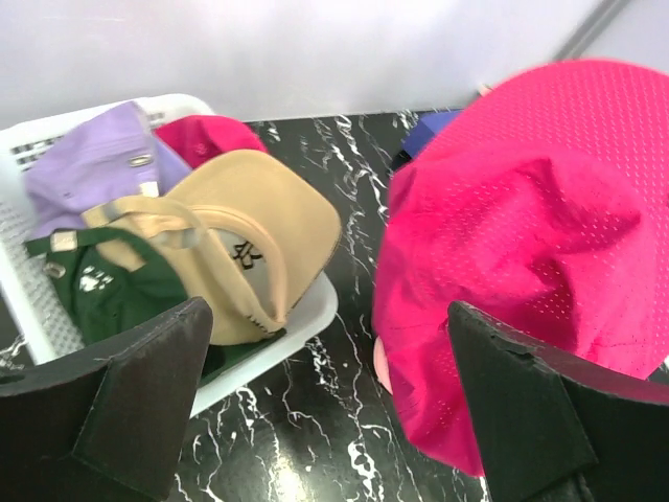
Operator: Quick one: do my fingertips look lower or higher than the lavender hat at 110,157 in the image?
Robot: lower
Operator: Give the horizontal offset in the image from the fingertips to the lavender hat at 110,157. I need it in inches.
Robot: 9.0 to the left
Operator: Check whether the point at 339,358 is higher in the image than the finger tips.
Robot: no
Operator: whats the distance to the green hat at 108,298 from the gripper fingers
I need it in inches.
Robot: 13.2
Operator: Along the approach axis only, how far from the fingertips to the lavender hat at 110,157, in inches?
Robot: 10.1
